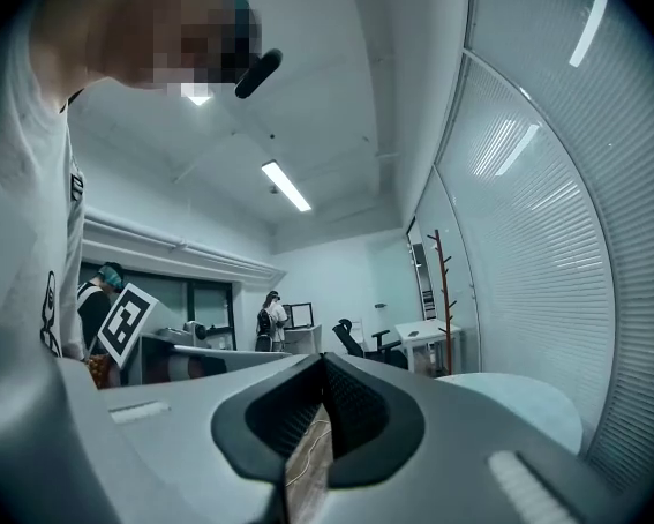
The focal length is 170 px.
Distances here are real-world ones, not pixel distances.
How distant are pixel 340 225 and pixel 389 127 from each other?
212.5 centimetres

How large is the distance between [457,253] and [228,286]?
371.3 cm

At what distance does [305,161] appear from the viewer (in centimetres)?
254.5

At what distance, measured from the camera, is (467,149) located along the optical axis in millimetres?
890

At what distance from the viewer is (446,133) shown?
3.423ft

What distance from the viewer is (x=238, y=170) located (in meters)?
2.404

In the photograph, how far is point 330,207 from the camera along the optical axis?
395.1 centimetres

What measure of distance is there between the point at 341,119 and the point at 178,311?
3.570 metres

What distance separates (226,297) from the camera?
3142 millimetres

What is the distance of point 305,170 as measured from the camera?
274.0 cm

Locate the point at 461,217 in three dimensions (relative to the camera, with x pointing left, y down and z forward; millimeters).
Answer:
(-1111, -378, 1213)

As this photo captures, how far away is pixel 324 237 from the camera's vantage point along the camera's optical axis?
12.665 ft

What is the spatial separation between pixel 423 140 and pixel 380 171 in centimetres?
158.7

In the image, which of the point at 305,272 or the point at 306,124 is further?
the point at 305,272

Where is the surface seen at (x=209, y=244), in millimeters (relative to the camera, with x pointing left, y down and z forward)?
(1932, -311, 2548)

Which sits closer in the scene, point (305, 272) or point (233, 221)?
point (233, 221)

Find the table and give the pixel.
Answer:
(524,401)

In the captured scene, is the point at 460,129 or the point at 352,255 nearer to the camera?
the point at 460,129
